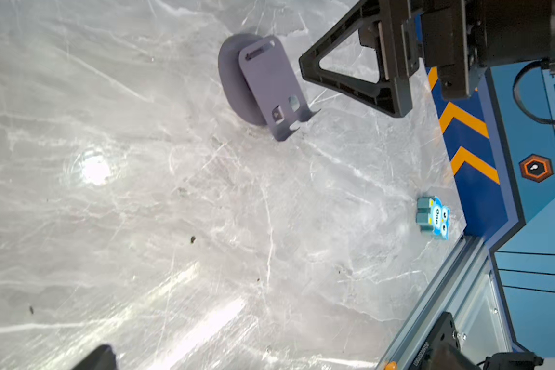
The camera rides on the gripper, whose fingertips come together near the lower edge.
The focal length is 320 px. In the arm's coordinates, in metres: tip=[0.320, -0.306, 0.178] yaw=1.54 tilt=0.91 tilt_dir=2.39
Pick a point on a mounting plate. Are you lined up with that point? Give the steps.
Mounting plate: pixel (421, 357)
Spot straight below the gripper: (121, 292)
Offset right in the image ≈ 0.384 m
Offset up in the image ≈ -0.118 m
Image right, in the arm's axes = (cos(yaw), sin(yaw)) = (cos(1.54), sin(1.54)) = (0.031, 1.000)
Image up, in the arm's axes = (-sin(yaw), cos(yaw)) = (-1.000, 0.031)
Move = offset right × image right + offset up × image up = 0.384 × (0.031, 1.000) + (-0.118) × (-1.000, 0.031) = (0.130, 0.380) m
Target = tip + move = (0.320, -0.306) + (0.130, 0.380) = (0.450, 0.074) m
Distance to move = √(0.130² + 0.380²) = 0.402 m
Lined up (within 0.02 m)? 0.402 ≥ 0.02, so no
